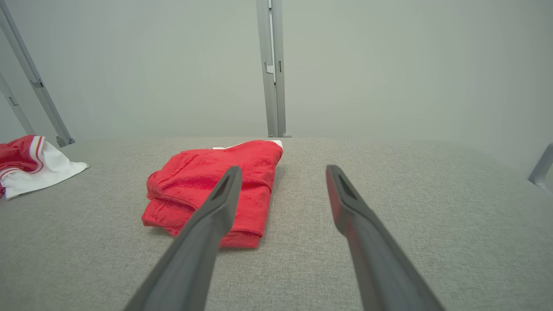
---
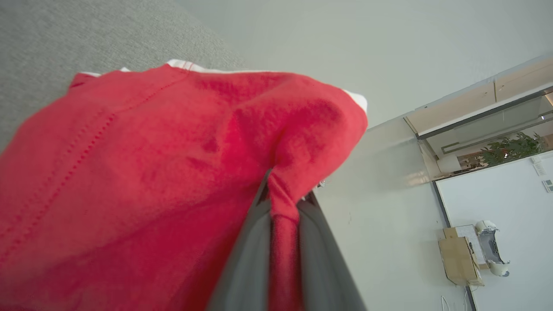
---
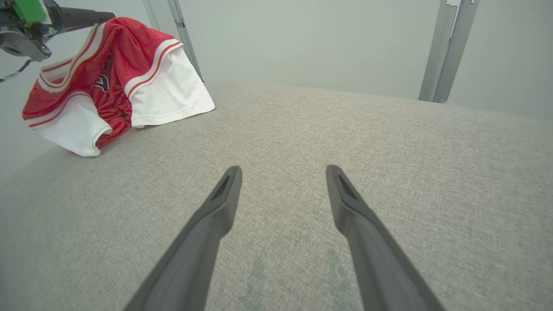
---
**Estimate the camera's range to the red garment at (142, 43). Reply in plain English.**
12.9 in or so.

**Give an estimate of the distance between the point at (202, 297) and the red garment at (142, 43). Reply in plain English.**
roughly 15.4 in

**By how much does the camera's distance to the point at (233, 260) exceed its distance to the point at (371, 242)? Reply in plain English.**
The point at (233, 260) is 3.1 in farther back.

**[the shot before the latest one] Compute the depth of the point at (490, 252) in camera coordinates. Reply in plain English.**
Estimated at 82.4 in.

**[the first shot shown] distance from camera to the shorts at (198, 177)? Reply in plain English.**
It's roughly 10.3 in from the lens.

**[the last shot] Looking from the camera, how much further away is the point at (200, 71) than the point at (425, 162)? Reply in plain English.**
Just about 35.0 in.

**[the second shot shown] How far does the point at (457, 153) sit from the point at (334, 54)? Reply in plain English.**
Close to 152.0 in.

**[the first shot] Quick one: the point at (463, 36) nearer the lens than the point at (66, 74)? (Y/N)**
Y

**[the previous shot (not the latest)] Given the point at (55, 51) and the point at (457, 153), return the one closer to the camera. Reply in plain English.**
The point at (55, 51), I think.

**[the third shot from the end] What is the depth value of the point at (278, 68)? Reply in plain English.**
28.5 in, roughly.

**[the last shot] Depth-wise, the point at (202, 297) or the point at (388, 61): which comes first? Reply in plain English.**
The point at (202, 297) is closer to the camera.

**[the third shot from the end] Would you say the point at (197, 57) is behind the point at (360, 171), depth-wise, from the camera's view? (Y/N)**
Y

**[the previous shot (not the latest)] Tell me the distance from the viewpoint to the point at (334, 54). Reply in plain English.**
23.7 in, roughly.

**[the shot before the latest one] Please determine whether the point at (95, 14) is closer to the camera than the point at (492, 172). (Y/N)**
Y

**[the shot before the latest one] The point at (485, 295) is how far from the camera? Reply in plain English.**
Roughly 78.9 in.

